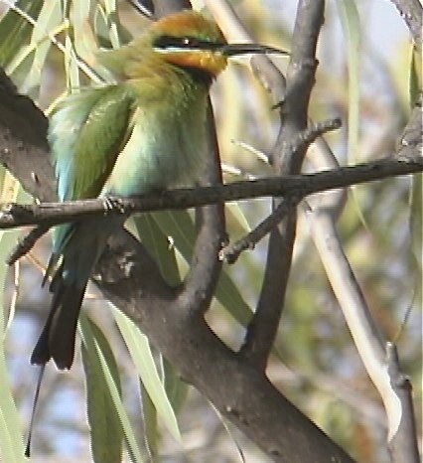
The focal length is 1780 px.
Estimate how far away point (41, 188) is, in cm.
86.1
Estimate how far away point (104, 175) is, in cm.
85.0
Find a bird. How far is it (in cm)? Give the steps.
Position in the image: (126, 150)
Edges: (31, 362), (195, 13)
Size in the image = √((195 − 31)² + (362 − 13)²) = 386 px
Real size ≈ 18.5 cm
Distance = focal length × real size ÷ size in the image = 1780 × 18.5 ÷ 386 = 85.3 cm
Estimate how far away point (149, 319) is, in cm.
85.8
